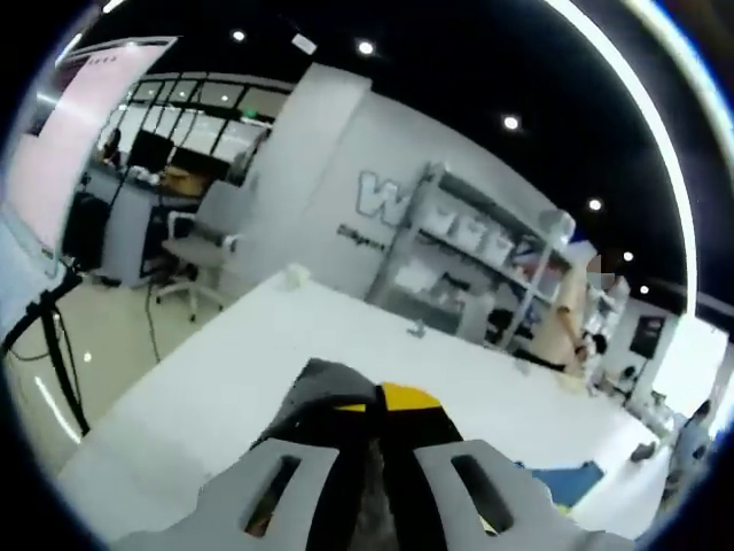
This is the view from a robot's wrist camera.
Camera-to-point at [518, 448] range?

0.35 m

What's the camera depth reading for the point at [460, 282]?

2.80 m

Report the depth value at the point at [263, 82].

2.40 m

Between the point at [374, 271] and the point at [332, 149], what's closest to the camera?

The point at [332, 149]

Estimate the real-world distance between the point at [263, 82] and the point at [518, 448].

4.16 m

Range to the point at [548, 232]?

2.29 m

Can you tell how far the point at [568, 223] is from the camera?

2.16 m

